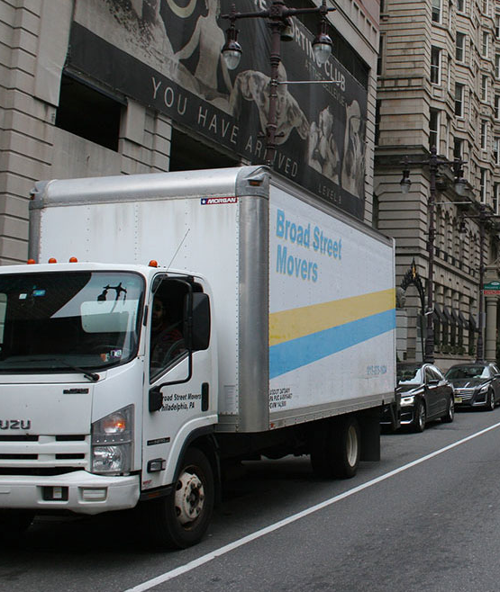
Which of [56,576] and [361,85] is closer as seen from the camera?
[56,576]

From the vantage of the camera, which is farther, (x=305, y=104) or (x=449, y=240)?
(x=449, y=240)

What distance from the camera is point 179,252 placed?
7.84m

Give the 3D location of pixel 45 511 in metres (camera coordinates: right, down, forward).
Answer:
(-1.56, 1.64, 6.19)

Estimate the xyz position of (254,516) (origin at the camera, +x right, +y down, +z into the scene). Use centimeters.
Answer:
(5, 235, 864)

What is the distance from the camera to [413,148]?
47441 millimetres

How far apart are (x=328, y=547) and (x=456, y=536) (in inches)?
51.6

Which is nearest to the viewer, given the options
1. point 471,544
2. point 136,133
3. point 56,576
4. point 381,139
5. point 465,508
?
point 56,576

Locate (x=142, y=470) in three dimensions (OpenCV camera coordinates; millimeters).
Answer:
(-827, 1345, 6281)

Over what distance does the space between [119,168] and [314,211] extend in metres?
11.7

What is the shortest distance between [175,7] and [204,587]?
1865cm

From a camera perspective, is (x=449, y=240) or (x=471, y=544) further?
(x=449, y=240)

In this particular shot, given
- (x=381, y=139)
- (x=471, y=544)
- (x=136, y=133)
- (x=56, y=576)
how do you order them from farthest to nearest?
(x=381, y=139)
(x=136, y=133)
(x=471, y=544)
(x=56, y=576)

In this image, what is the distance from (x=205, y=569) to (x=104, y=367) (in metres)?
1.77

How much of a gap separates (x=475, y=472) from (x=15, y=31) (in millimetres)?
12535

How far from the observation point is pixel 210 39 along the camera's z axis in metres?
23.4

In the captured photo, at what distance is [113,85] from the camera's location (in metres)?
19.5

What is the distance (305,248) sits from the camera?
29.6ft

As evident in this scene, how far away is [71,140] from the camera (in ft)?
60.5

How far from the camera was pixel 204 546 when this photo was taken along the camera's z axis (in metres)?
7.15

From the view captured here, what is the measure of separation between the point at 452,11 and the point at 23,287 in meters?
52.2

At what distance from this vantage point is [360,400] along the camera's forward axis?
11.1 metres

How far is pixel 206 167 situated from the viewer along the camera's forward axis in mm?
26229
